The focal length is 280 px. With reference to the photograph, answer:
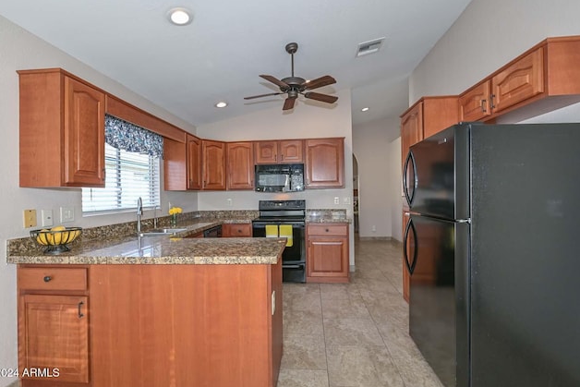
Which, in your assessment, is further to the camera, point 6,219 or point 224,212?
point 224,212

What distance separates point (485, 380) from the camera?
1518 mm

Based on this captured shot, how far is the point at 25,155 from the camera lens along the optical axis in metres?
1.77

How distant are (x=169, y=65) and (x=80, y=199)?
4.69 feet

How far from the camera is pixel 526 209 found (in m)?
1.48

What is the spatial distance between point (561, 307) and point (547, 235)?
39cm

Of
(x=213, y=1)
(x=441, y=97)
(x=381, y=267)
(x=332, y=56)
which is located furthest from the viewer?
(x=381, y=267)

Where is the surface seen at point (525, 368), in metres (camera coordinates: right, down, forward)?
(1.27, 0.94, 1.49)

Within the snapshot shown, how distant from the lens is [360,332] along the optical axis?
2.52m

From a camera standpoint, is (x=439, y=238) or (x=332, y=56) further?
(x=332, y=56)

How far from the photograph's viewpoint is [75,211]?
7.23 feet

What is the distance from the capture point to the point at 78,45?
6.85 feet

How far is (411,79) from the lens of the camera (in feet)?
14.3

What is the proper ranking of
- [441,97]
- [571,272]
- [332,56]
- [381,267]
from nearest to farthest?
1. [571,272]
2. [441,97]
3. [332,56]
4. [381,267]

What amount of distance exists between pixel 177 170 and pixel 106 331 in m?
2.29

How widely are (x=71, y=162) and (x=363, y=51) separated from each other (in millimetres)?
3046

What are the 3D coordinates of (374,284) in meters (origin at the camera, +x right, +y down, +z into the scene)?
(1.16, 1.26, 3.80)

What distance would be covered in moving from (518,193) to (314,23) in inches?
80.3

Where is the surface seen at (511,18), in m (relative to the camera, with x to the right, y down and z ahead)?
(1.72, -1.36, 2.15)

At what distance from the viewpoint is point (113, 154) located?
9.08 ft

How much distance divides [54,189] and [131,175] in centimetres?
103

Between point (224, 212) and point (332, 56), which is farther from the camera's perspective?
point (224, 212)

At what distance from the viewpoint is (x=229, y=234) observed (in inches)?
160
